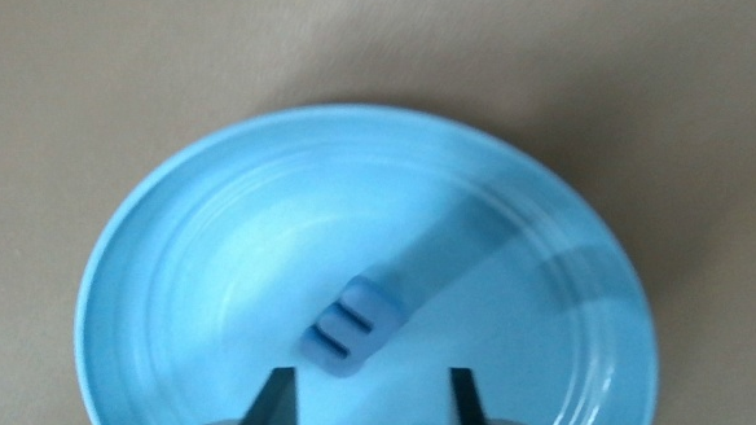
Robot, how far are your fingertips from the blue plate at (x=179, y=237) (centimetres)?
8.4cm
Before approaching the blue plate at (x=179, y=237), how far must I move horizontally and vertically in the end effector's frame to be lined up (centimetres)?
6.7cm to the left; 5.0cm up
